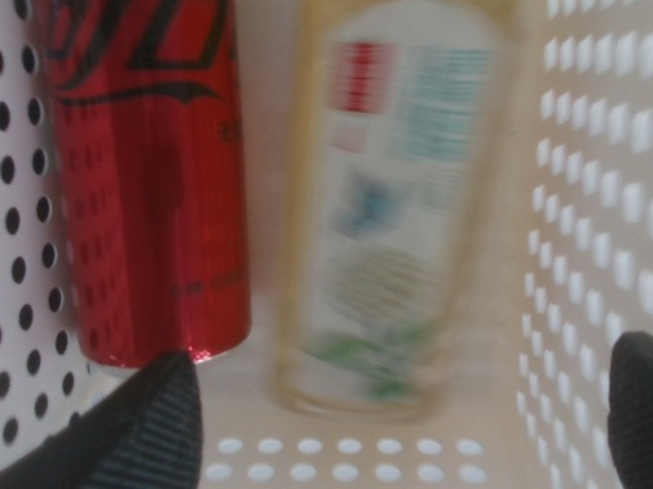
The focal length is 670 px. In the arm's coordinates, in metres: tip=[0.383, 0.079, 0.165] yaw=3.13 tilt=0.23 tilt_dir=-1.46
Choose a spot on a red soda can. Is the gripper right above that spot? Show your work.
Red soda can: pixel (143, 147)
Spot straight below the gripper: (414, 261)
Error right in the image ≈ -0.074 m
Error up in the image ≈ 0.042 m
Image right, in the arm's axes = (cos(yaw), sin(yaw)) = (cos(3.13), sin(3.13)) = (-1.000, 0.012)
Image up, in the arm's axes = (-sin(yaw), cos(yaw)) = (-0.012, -1.000)
Move = error right × image right + error up × image up = -0.074 × (-1.000, 0.012) + 0.042 × (-0.012, -1.000) = (0.073, -0.043) m
Target = tip + move = (0.383, 0.079) + (0.073, -0.043) = (0.456, 0.036) m
Distance to move = √(0.073² + (-0.043)²) = 0.085 m
Lined up (within 0.02 m)? 0.085 ≥ 0.02, so no
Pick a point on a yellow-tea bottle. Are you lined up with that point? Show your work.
Yellow-tea bottle: pixel (396, 190)
Spot straight below the gripper: (414, 261)
Error right in the image ≈ -0.004 m
Error up in the image ≈ 0.024 m
Image right, in the arm's axes = (cos(yaw), sin(yaw)) = (cos(3.13), sin(3.13)) = (-1.000, 0.012)
Image up, in the arm's axes = (-sin(yaw), cos(yaw)) = (-0.012, -1.000)
Move = error right × image right + error up × image up = -0.004 × (-1.000, 0.012) + 0.024 × (-0.012, -1.000) = (0.004, -0.024) m
Target = tip + move = (0.383, 0.079) + (0.004, -0.024) = (0.387, 0.055) m
Distance to move = √(0.004² + (-0.024)²) = 0.024 m
Lined up (within 0.02 m)? 0.024 ≥ 0.02, so no
